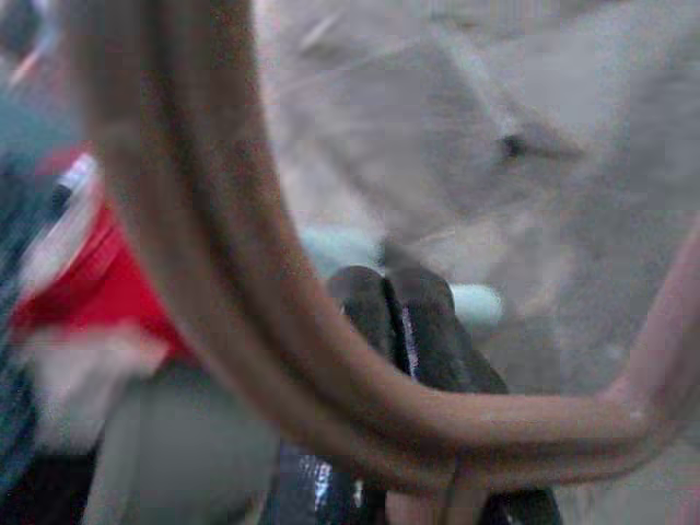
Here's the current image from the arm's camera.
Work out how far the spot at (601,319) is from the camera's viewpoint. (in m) 0.627 metres.
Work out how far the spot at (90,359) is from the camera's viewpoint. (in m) 0.209 metres.
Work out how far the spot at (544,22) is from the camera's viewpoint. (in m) 0.750 metres.
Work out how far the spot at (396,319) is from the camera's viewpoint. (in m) 0.077 metres.
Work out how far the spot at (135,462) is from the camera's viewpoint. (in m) 0.238 metres.
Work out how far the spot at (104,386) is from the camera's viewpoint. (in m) 0.209 metres.
